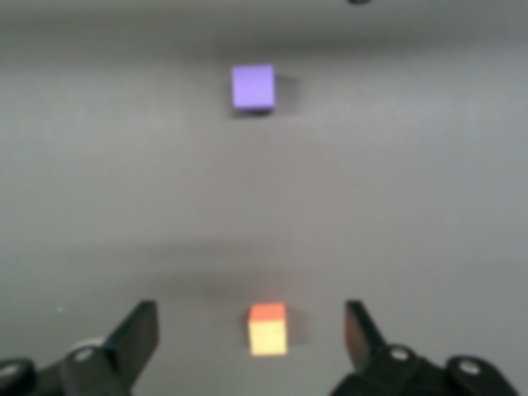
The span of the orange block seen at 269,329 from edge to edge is 0.064 m.
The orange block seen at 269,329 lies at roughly 0.551 m from the camera.
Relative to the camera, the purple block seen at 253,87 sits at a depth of 0.487 m.
